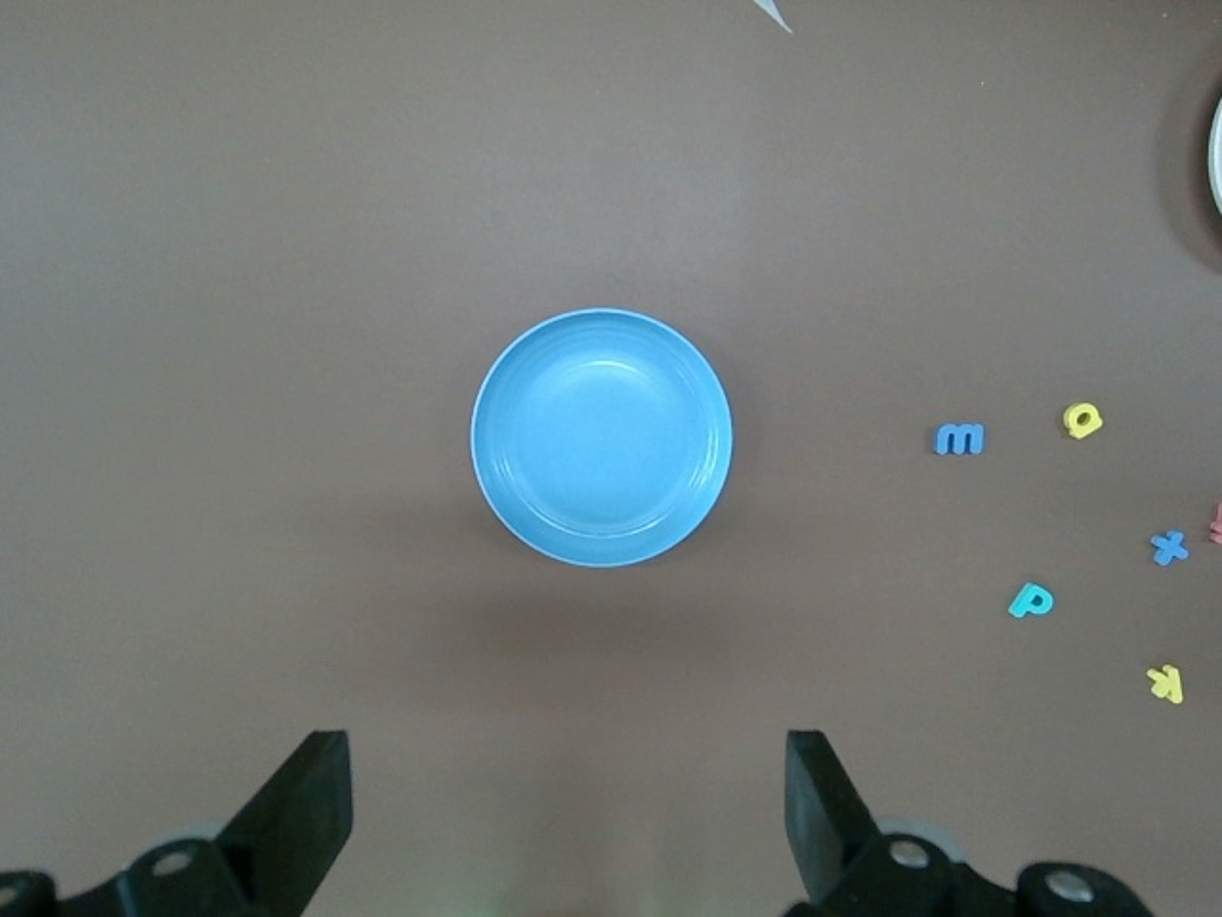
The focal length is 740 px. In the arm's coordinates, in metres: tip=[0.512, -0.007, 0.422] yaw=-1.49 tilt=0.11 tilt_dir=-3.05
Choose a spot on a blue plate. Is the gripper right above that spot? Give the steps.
Blue plate: pixel (600, 421)
Going straight down, the gripper lands at: (602, 439)
Offset right in the picture ≈ -0.001 m
Offset up in the picture ≈ 0.014 m
Picture right, in the arm's axes = (cos(yaw), sin(yaw)) = (cos(-1.49), sin(-1.49)) = (0.081, -0.997)
Picture up, in the arm's axes = (-sin(yaw), cos(yaw)) = (0.997, 0.081)
Move = offset right × picture right + offset up × picture up = -0.001 × (0.081, -0.997) + 0.014 × (0.997, 0.081) = (0.014, 0.002) m
Target = tip + move = (0.512, -0.007) + (0.014, 0.002) = (0.526, -0.005) m
Length of the move = √(0.014² + 0.002²) = 0.014 m
Lined up (within 0.02 m)? 0.014 < 0.02, so yes
